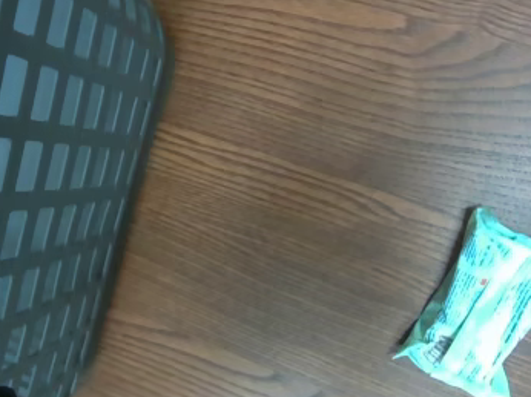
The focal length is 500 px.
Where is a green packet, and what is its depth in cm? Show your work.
Pixel: (510, 276)
Edges: (451, 384), (528, 238)
Size in pixels = √((528 - 451)² + (384 - 238)²) = 165 px
Physical size ≈ 11.7 cm
Depth = focal length · physical size / size in pixels = 500 · 11.7 / 165 = 35.5 cm
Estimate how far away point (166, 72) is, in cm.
39.0
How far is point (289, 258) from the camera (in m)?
0.391
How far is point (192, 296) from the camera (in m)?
0.415
